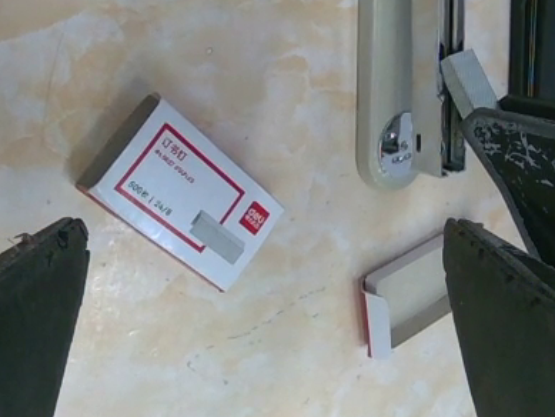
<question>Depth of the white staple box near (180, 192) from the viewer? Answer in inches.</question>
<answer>around 8.1 in</answer>
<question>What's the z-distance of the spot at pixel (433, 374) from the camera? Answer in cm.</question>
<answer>around 33.5 cm</answer>
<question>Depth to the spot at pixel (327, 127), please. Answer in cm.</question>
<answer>around 24.9 cm</answer>
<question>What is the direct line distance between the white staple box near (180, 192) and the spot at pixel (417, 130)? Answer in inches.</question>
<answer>around 4.0 in</answer>
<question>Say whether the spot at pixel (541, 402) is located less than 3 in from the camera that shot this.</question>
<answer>no</answer>
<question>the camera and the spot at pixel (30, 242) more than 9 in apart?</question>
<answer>no</answer>
